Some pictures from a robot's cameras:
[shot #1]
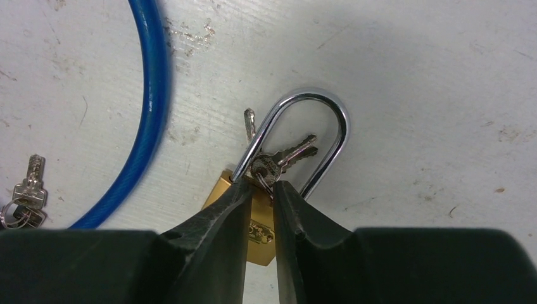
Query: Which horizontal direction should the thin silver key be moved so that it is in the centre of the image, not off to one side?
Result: Right.
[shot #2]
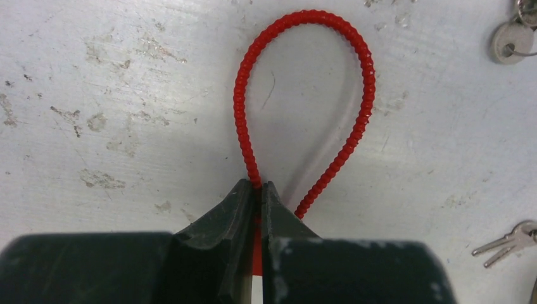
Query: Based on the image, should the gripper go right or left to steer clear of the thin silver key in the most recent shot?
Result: Left.
